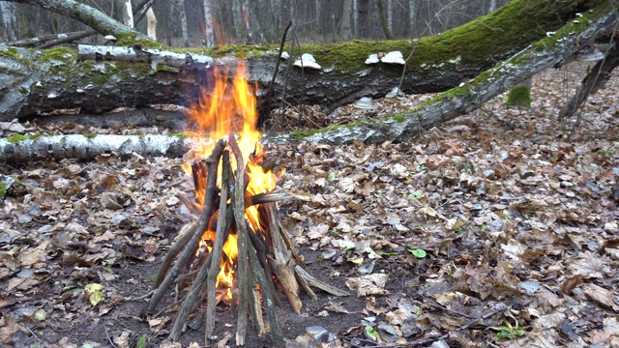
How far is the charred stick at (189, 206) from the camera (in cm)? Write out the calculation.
Edge pixels: (178, 192), (199, 215)
True span ≈ 23.9 cm
Span in the image = √((199 - 178)² + (215 - 192)²) = 31 px
Focal length ≈ 440 px
Depth = focal length × true span / span in the image = 440 × 23.9 / 31 = 339.2 cm
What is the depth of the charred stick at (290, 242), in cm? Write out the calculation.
Edge pixels: (278, 223), (304, 267)
True span ≈ 39.1 cm
Span in the image = √((304 - 278)² + (267 - 223)²) = 51 px
Depth = focal length × true span / span in the image = 440 × 39.1 / 51 = 337.3 cm
